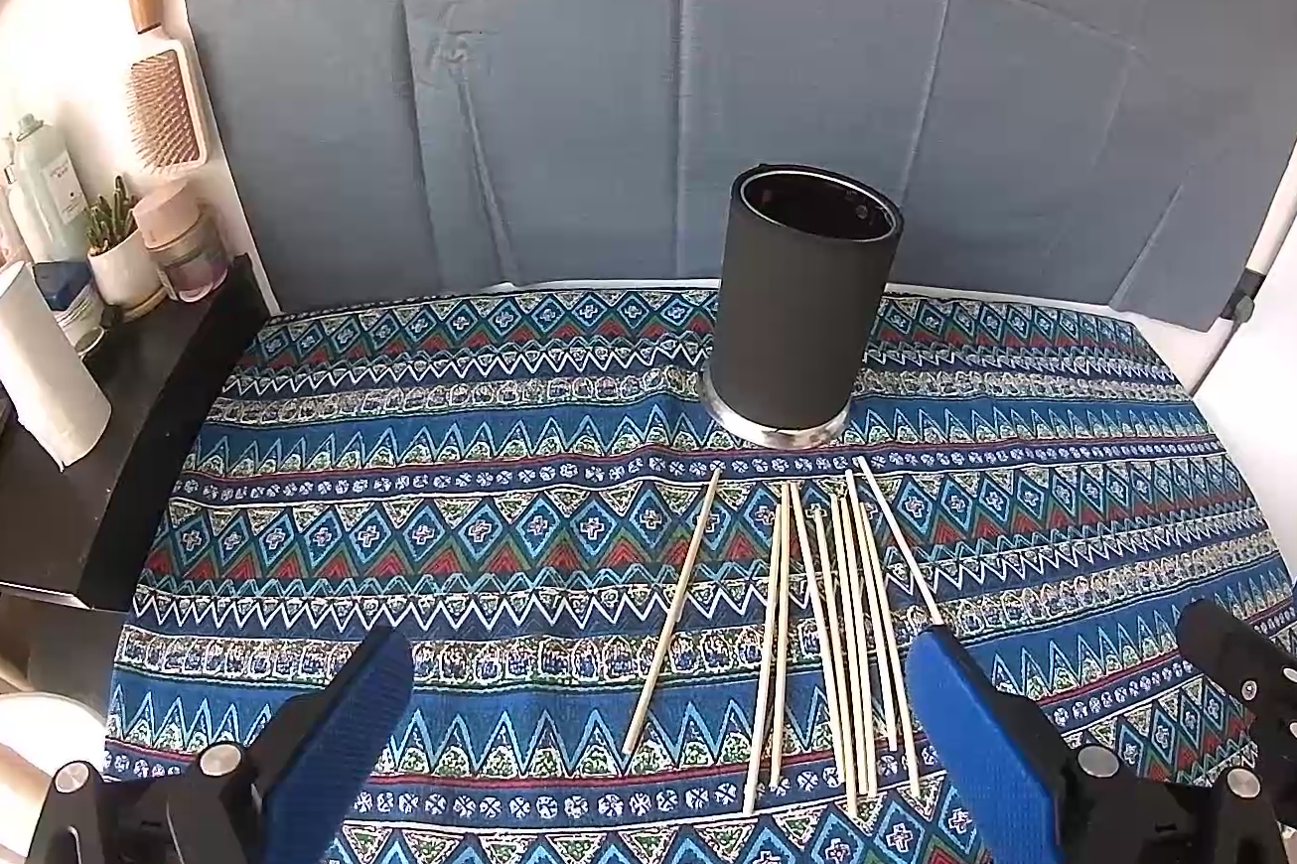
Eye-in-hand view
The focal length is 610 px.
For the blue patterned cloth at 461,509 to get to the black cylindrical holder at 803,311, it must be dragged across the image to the right.
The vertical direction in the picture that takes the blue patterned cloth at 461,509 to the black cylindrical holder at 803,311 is up.
